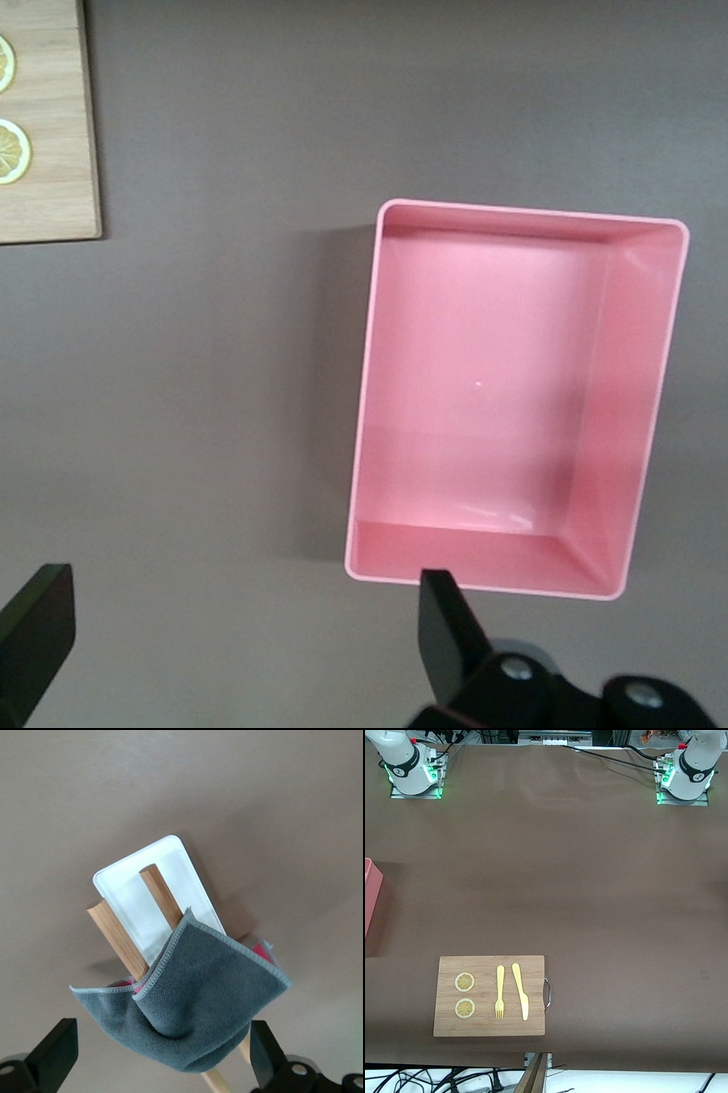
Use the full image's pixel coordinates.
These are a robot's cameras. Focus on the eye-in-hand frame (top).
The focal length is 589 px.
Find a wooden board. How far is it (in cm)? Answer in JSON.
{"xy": [31, 182], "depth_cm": 55.7}
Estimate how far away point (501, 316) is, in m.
0.567
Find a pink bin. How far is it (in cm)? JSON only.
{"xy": [491, 551], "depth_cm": 56.3}
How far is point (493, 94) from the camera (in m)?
0.534
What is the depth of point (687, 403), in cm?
57.2
